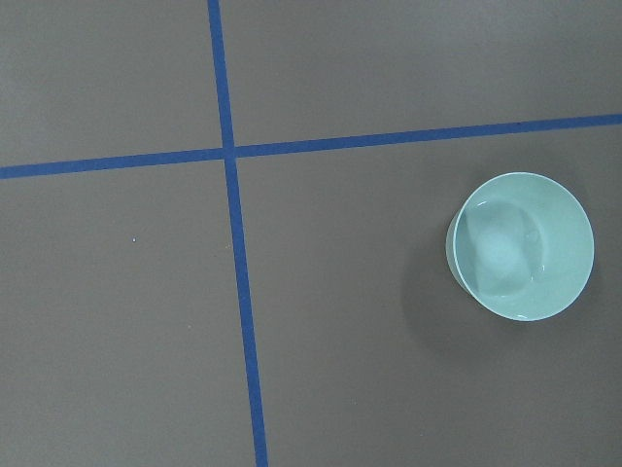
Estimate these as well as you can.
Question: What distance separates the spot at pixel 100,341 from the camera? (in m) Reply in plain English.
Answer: That's 0.374 m.

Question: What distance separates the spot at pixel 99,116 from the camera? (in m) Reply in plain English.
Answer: That's 0.386 m.

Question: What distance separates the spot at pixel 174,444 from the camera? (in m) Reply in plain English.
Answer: That's 0.375 m.

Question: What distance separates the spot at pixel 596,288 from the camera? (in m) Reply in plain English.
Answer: That's 0.422 m.

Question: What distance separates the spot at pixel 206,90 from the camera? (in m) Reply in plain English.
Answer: That's 0.396 m.

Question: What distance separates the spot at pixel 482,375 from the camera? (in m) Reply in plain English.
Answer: That's 0.403 m.

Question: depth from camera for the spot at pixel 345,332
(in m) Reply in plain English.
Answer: 0.395 m from the camera.

